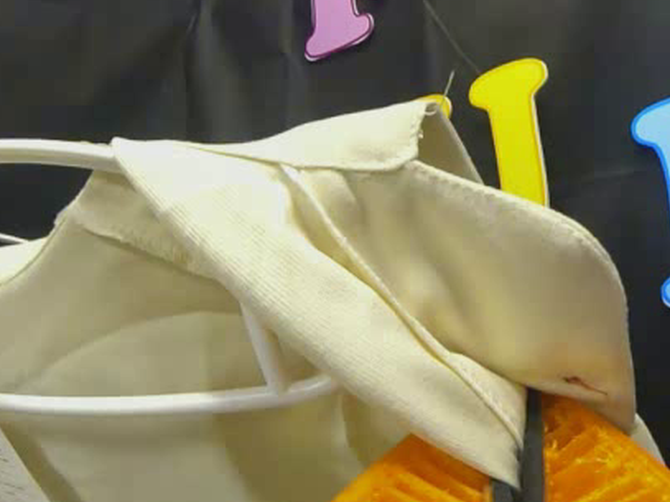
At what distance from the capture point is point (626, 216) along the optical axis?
1.877ft

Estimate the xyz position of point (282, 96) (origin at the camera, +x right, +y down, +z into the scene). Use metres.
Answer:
(-0.116, -0.333, 0.998)

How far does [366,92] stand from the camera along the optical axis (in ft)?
2.810

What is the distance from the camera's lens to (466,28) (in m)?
0.714

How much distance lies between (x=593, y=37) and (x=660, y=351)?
0.484m

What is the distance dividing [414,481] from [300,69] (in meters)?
0.978

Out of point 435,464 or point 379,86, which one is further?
point 379,86

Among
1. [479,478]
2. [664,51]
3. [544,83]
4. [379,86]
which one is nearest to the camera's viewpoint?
[479,478]

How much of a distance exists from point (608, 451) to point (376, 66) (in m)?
0.844

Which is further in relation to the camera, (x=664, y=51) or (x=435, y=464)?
(x=664, y=51)

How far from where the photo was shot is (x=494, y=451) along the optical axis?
0.103 m

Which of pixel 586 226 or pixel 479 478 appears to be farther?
pixel 586 226

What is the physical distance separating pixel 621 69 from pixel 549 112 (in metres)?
0.119

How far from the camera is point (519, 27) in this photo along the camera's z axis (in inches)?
25.71

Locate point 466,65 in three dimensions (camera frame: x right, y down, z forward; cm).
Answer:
(18.6, -31.2, 71.6)

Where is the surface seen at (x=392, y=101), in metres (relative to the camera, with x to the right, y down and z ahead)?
(0.087, -0.272, 0.816)

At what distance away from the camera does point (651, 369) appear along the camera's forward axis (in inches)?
22.25

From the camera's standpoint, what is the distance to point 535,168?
2.113ft

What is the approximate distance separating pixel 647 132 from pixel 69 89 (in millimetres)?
1100

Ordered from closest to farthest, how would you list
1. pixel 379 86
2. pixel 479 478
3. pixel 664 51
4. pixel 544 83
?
pixel 479 478 → pixel 664 51 → pixel 544 83 → pixel 379 86

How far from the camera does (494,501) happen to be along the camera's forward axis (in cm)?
8.9

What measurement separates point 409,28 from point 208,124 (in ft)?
1.688

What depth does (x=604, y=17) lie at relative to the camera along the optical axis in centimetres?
56.2
